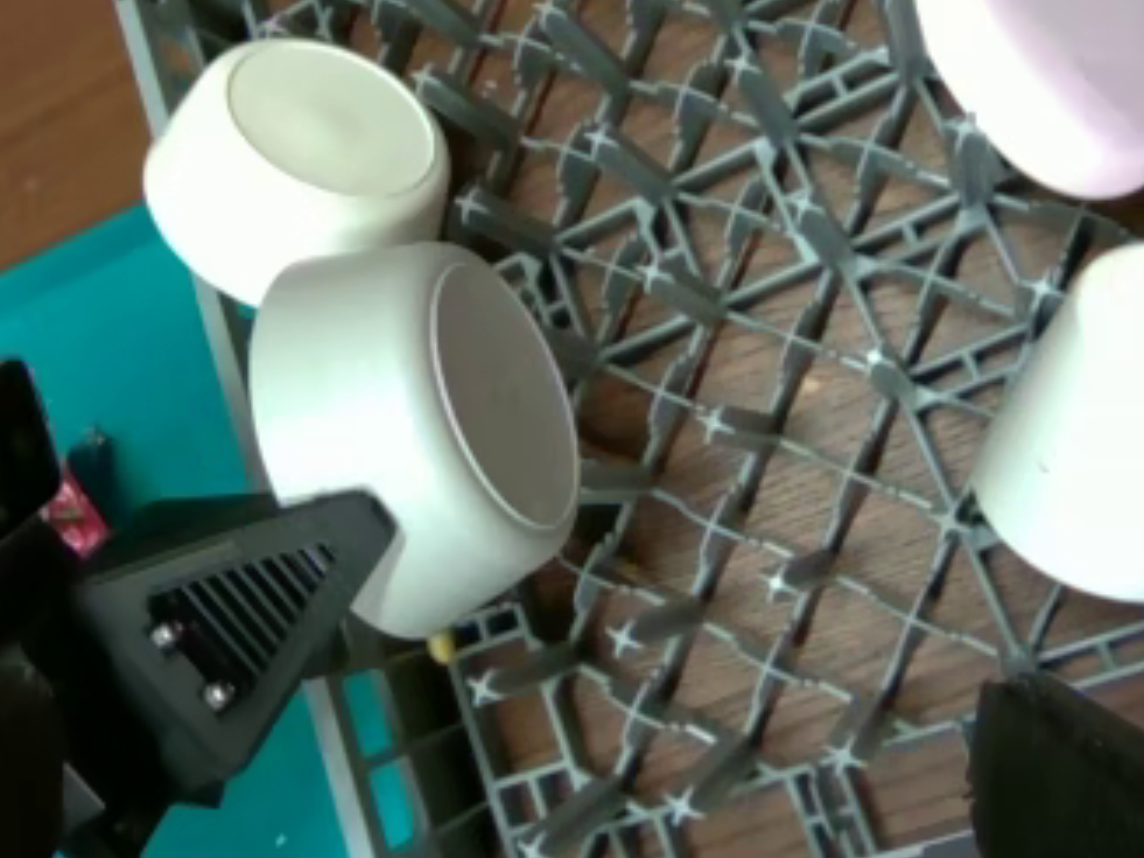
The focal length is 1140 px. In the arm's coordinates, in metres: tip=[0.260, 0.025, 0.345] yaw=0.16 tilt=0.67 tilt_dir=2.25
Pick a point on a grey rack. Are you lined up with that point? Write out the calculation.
Grey rack: at (645, 78)
Going straight down, the gripper lands at: (871, 539)
Offset right in the image ≈ -0.084 m
Offset up in the image ≈ 0.184 m
Image right, in the arm's axes = (cos(yaw), sin(yaw)) = (cos(0.16), sin(0.16)) = (0.987, 0.159)
Image up, in the arm's axes = (-sin(yaw), cos(yaw)) = (-0.159, 0.987)
Move = offset right × image right + offset up × image up = -0.084 × (0.987, 0.159) + 0.184 × (-0.159, 0.987) = (-0.112, 0.168) m
Target = tip + move = (0.260, 0.025) + (-0.112, 0.168) = (0.148, 0.193) m
Length of the move = √((-0.112)² + 0.168²) = 0.202 m
Lined up (within 0.02 m)? 0.202 ≥ 0.02, so no
